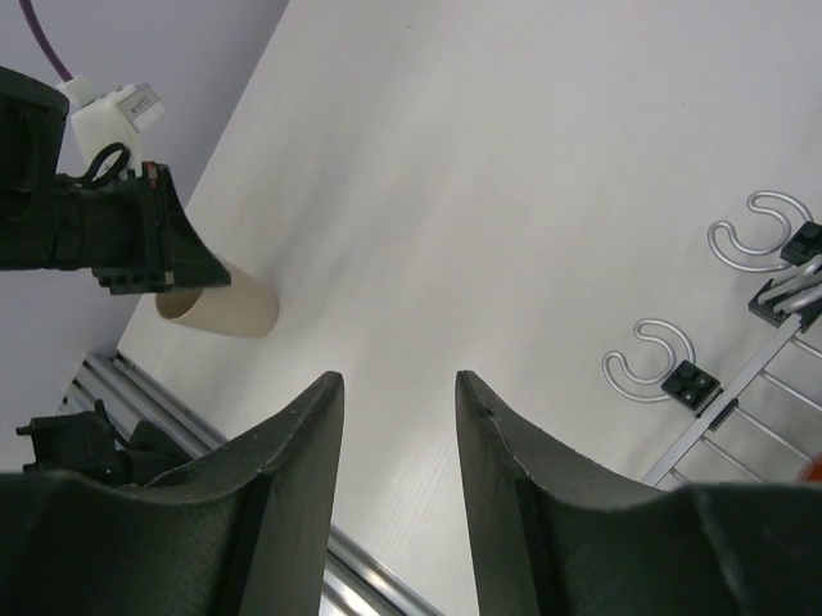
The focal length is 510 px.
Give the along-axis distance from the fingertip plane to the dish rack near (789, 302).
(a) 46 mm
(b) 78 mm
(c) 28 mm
(b) 78 mm

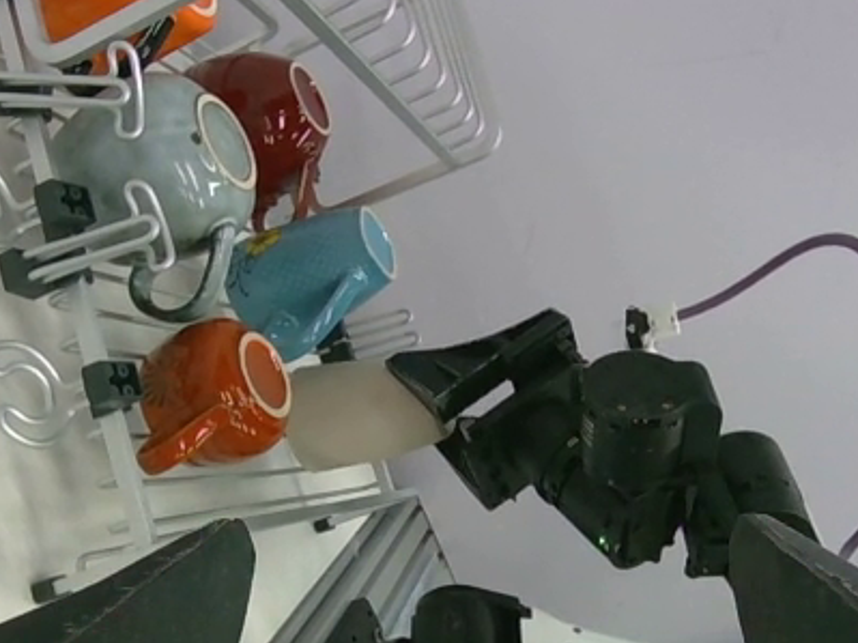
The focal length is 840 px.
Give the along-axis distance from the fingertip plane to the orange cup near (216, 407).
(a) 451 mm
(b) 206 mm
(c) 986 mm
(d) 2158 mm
(b) 206 mm

